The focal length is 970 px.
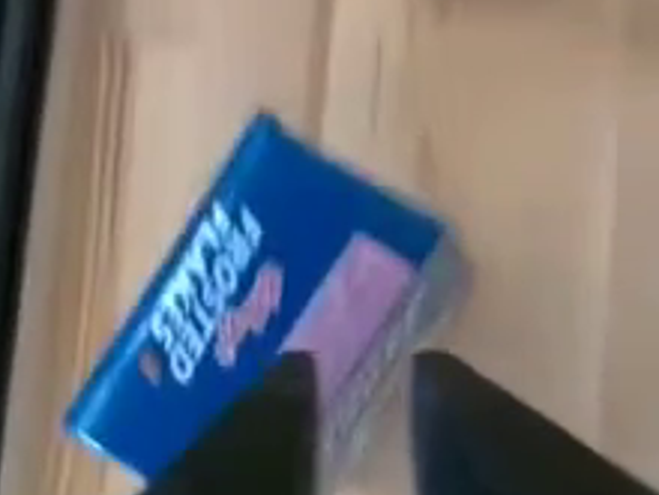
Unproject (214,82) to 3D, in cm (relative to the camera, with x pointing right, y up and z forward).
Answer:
(-3.7, 5.3, 30.9)

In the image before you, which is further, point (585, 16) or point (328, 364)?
point (585, 16)

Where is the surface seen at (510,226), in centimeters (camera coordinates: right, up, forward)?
(5.2, 0.6, 28.5)

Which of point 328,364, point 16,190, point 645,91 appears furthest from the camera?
point 16,190

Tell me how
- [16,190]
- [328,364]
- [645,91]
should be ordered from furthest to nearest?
[16,190]
[645,91]
[328,364]

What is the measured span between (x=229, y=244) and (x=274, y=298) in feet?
0.043

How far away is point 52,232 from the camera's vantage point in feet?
1.030

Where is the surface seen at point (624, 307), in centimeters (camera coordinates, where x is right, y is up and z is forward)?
(8.2, -1.7, 27.6)

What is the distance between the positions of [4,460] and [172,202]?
99 millimetres

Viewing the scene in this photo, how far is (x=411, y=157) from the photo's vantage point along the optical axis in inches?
11.55

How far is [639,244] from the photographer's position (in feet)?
0.909

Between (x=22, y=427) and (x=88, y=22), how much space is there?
134 mm

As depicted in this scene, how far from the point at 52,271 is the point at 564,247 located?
16.1 centimetres

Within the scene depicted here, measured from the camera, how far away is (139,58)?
315 millimetres

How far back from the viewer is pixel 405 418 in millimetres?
283

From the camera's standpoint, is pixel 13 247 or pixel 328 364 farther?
pixel 13 247

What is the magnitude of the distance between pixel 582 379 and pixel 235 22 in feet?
0.501

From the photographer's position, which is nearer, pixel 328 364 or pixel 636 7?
pixel 328 364

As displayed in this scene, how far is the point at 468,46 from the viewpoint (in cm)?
29.4

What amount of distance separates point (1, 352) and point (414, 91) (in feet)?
0.508

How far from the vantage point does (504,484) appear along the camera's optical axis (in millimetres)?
76

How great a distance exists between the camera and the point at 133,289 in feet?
1.004

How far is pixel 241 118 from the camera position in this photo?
306mm
